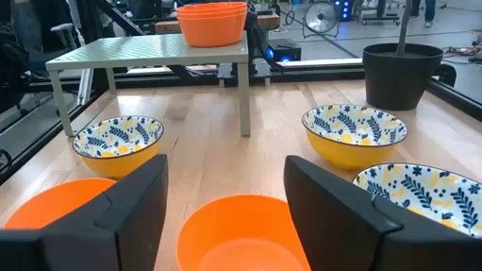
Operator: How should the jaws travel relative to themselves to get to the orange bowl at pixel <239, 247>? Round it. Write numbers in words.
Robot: three centimetres to the right, fifteen centimetres down and thirteen centimetres forward
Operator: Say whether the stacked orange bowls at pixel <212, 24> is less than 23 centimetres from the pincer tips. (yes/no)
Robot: no
